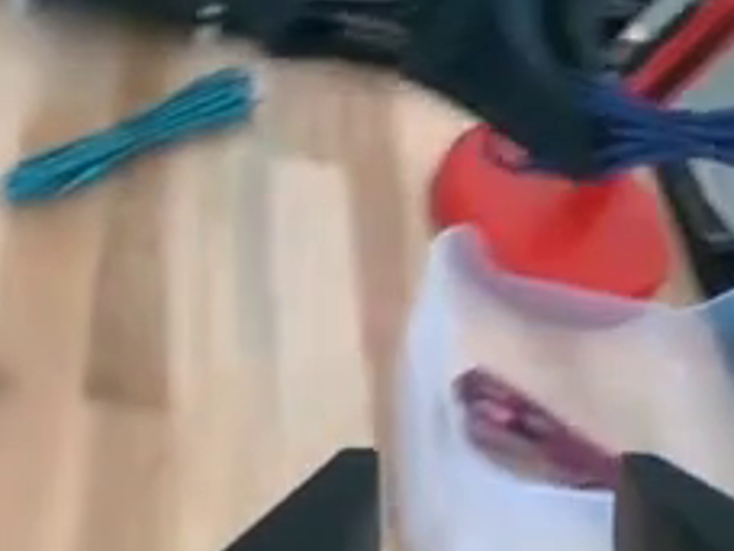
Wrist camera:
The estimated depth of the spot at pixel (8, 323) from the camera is 46.3 cm.
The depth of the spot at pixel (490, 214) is 58.2 cm.
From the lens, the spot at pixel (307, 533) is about 8.3 cm away.
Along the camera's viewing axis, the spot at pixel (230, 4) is 65.8 cm out.
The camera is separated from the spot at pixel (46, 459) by 42.4 cm.
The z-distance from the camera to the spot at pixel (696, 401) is 56.7 cm.
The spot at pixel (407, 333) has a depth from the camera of 52.5 cm.
